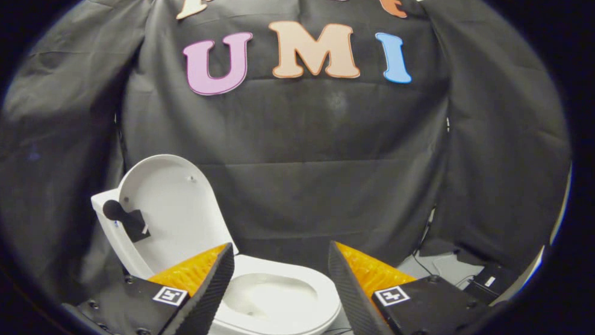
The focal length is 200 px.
- the surface at (117, 160) vs the surface at (253, 250) nearer: surface at (117, 160)
- the surface at (205, 37) distance from lens (inches): 24
- camera-to-surface at (256, 144) distance (inches): 29
- dist the surface at (205, 37) to the surface at (256, 144) (inches): 24
- the surface at (391, 97) → the surface at (211, 73) length (inches): 30
- real distance the surface at (305, 117) to the surface at (253, 250) (inches): 28
- the surface at (391, 97) range from camera (inches): 29
